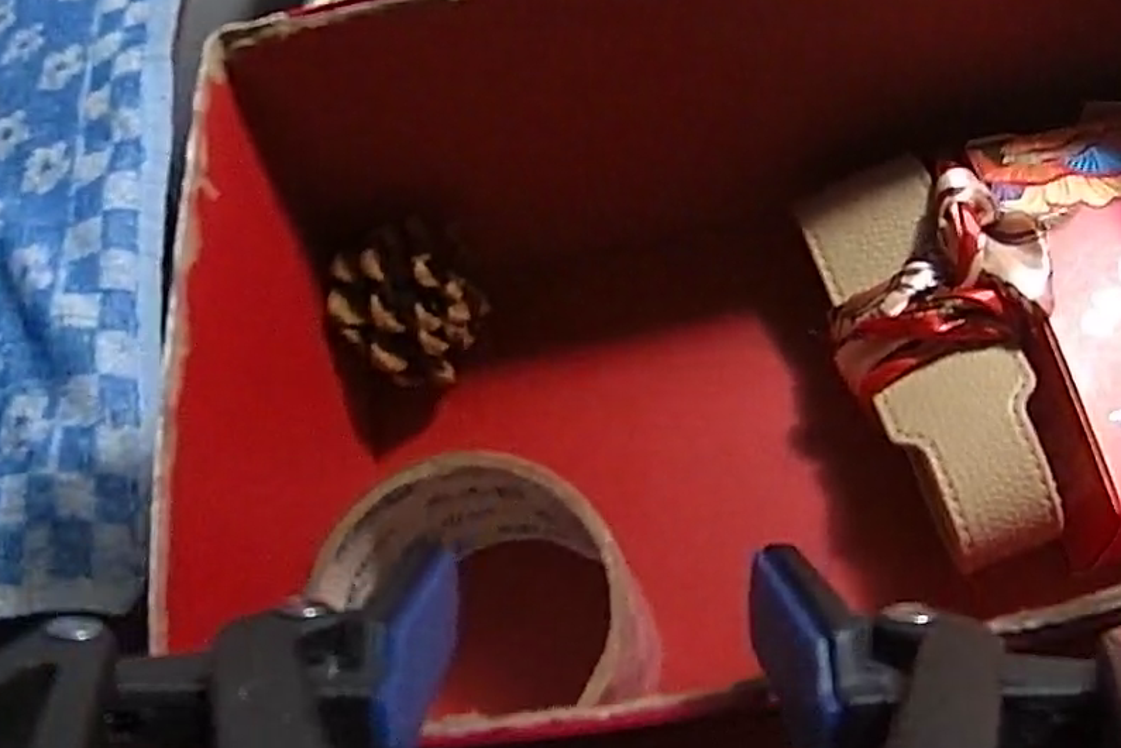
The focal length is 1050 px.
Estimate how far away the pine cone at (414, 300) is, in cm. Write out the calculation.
Real size ≈ 4.3 cm
Edges: (352, 356), (456, 263)
Size in the image = √((456 - 352)² + (356 - 263)²) = 140 px
Distance = focal length × real size / size in the image = 1050 × 4.3 / 140 = 32.2 cm
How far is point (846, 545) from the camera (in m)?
0.296
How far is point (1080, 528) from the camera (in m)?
0.260
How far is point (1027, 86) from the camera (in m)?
0.321
